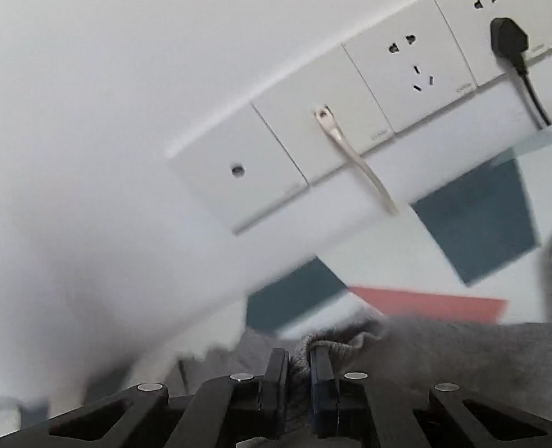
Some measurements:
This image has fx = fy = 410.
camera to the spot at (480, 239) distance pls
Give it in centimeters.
28.6

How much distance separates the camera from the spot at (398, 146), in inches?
13.8

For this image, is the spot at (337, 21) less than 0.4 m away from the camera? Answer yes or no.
yes

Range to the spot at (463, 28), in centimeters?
29.3

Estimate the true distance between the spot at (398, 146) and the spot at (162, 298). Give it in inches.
11.2

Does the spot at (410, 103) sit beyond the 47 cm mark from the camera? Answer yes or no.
no

